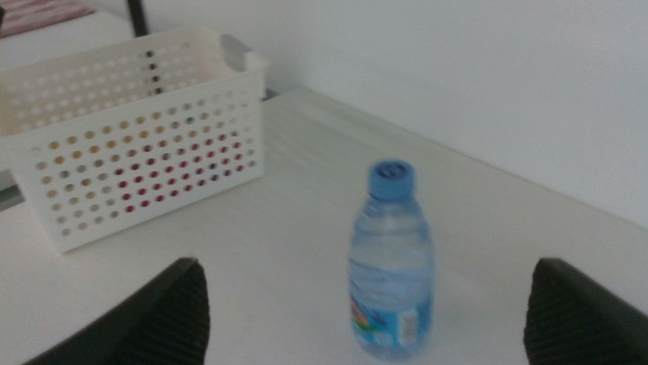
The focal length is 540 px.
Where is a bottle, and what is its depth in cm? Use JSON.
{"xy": [392, 263], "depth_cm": 36.5}
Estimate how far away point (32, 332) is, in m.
0.48
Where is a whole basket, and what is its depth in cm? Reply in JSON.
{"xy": [128, 131], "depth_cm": 53.1}
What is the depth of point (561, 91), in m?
0.57
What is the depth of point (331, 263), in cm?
52.1
